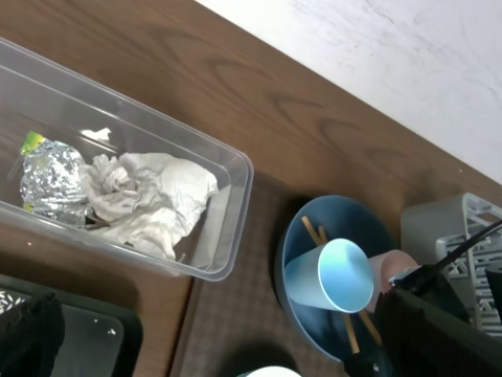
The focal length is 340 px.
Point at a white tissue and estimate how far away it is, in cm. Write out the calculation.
Location: (149, 190)
Opposite edges: (79, 174), (199, 218)
Size in pixels = sqrt((199 - 79)^2 + (218 - 174)^2) = 128 px
True size ≈ 13.5 cm
Depth = focal length * true size / size in pixels = 340 * 13.5 / 128 = 35.9 cm
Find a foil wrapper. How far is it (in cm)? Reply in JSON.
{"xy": [51, 192], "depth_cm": 32.5}
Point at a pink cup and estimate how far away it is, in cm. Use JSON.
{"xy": [393, 262], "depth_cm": 39.3}
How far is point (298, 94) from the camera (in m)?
0.555
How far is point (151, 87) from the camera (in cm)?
44.5
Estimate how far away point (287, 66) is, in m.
0.565
